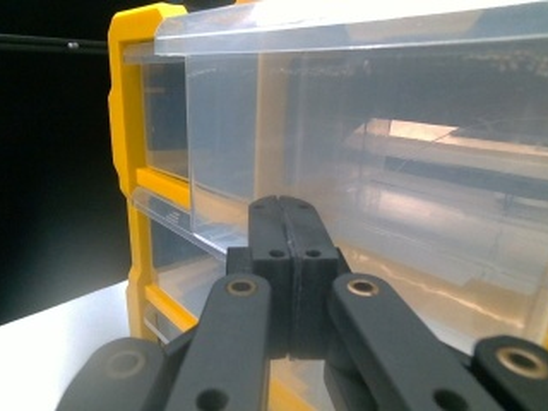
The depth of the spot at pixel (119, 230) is 1.260 metres.
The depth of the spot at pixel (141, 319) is 0.293 metres.
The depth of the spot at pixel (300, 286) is 0.086 metres.
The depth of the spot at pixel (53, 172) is 1.067 metres.
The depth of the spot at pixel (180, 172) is 0.234 metres.
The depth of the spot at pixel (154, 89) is 0.235 metres.
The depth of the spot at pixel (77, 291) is 1.185 metres.
